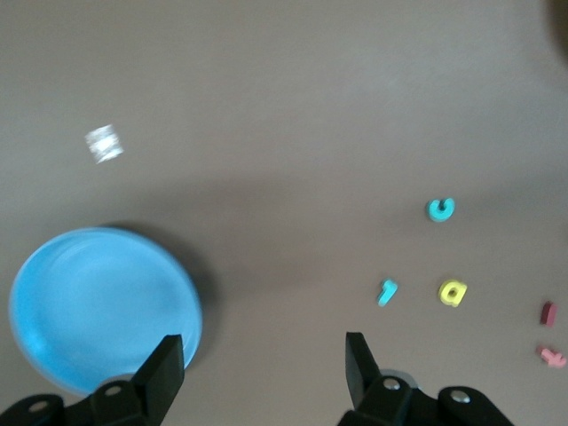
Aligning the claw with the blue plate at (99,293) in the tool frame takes 19.5cm to the left and 4.0cm down.
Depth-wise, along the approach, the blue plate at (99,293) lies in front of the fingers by 20.8cm.
